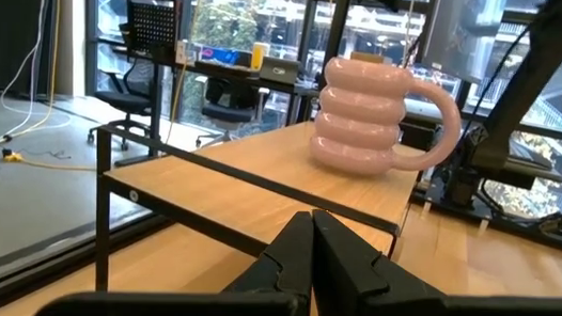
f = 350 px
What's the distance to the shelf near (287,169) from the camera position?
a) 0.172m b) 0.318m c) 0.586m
b
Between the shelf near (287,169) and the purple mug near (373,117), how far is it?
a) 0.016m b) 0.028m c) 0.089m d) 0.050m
c
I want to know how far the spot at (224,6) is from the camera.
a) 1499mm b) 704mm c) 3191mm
c
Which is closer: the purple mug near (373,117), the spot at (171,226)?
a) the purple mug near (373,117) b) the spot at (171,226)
a
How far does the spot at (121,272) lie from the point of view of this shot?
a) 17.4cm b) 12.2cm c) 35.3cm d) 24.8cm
c
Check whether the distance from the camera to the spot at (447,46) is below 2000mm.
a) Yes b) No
a
